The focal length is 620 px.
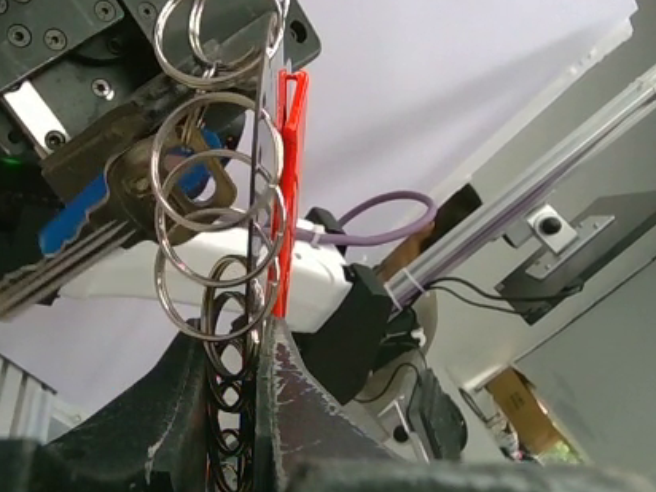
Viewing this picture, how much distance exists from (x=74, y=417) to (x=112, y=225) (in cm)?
73.1

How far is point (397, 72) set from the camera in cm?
77.1

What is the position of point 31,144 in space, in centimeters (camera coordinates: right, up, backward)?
(-8.6, 2.9, -17.0)

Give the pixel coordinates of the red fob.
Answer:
[293, 182]

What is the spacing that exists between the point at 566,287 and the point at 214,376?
641 millimetres

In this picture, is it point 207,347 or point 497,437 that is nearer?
point 207,347

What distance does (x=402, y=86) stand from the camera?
785 mm

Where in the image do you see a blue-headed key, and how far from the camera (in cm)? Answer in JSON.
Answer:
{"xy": [80, 218], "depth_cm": 16.3}

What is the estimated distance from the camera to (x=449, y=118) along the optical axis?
0.838 metres

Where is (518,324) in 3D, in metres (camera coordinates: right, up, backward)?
(0.906, -0.372, -3.072)

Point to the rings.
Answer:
(217, 206)

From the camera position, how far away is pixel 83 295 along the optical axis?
311 millimetres

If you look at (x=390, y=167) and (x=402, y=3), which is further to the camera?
(x=390, y=167)

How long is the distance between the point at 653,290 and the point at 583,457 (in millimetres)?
859

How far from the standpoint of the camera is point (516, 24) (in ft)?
2.630

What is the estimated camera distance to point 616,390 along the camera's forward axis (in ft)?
9.261

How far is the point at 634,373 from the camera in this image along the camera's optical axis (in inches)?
111.26

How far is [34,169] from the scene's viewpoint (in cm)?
25.3

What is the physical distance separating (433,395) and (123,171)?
75.7 cm
